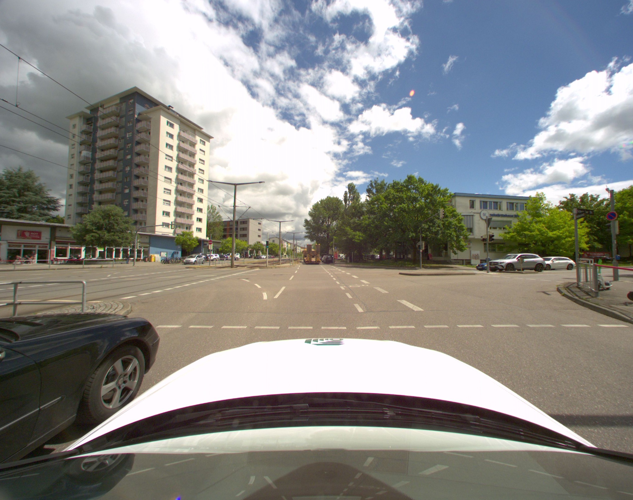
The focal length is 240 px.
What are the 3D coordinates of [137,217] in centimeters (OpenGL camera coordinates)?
(-4267, 720, -5515)

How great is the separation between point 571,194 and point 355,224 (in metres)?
35.5

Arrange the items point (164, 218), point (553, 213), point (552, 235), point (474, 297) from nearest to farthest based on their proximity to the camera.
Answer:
1. point (474, 297)
2. point (552, 235)
3. point (553, 213)
4. point (164, 218)

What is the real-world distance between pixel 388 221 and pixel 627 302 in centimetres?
2414

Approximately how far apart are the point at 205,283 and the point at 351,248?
121ft

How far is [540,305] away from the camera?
6.43 meters

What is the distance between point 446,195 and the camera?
30.4 m

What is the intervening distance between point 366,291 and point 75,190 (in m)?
88.7

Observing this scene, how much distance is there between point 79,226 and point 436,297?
4938 centimetres

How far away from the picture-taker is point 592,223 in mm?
34371

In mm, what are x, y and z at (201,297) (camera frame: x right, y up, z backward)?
(-4173, -1691, -8259)

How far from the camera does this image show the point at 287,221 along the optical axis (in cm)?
5692

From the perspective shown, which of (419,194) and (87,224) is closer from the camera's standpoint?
(419,194)

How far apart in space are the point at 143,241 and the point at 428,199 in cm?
5560

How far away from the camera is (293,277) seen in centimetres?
1562

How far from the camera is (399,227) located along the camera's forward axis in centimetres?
3226

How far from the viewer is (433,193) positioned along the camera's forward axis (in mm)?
29629

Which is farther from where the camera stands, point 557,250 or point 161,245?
point 161,245

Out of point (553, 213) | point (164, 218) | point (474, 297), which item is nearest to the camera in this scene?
point (474, 297)

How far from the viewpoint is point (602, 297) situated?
6.73m

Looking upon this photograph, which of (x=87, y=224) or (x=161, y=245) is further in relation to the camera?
(x=161, y=245)

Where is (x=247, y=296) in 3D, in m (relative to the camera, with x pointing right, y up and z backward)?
(-2.62, -1.68, -8.43)

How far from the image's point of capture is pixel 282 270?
910 inches
